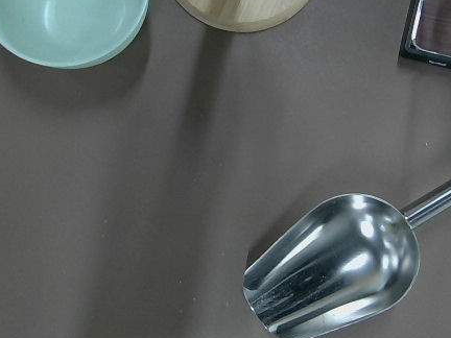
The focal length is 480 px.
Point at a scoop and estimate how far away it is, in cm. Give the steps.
Pixel: (343, 266)
Edges: (352, 194), (415, 277)
Apparent size = √((415 − 352)² + (277 − 194)²) = 104 px
Physical size ≈ 8.0 cm
Distance = focal length × physical size ÷ apparent size = 480 × 8.0 ÷ 104 = 36.9 cm
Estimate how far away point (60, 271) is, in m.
0.411
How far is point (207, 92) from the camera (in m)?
0.430
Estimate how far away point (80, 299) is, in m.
0.409
